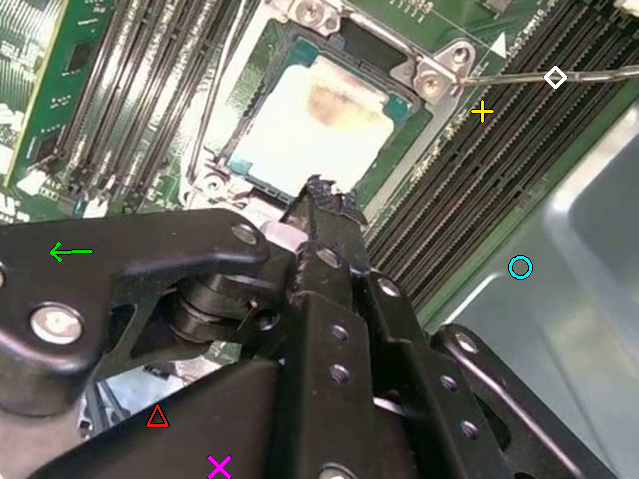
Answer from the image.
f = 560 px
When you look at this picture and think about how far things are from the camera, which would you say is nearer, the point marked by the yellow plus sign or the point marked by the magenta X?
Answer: the point marked by the magenta X
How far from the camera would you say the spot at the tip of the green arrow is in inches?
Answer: 3.0 inches
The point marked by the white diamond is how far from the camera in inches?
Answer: 7.6 inches
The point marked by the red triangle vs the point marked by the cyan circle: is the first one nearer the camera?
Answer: yes
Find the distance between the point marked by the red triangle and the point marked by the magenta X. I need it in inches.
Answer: 0.4 inches
